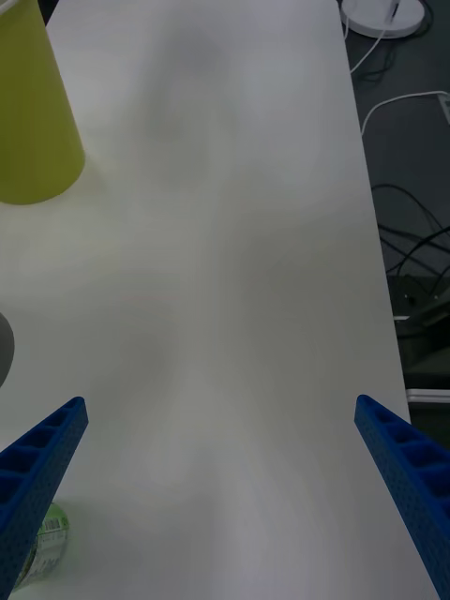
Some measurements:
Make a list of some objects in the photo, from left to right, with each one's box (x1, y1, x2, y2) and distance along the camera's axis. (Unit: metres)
1. yellow-green cup: [0, 0, 84, 204]; 0.478 m
2. green can: [14, 503, 69, 591]; 0.292 m
3. white round base: [341, 0, 425, 38]; 1.367 m
4. black cable: [355, 0, 434, 83]; 1.585 m
5. black cable: [371, 183, 443, 230]; 1.316 m

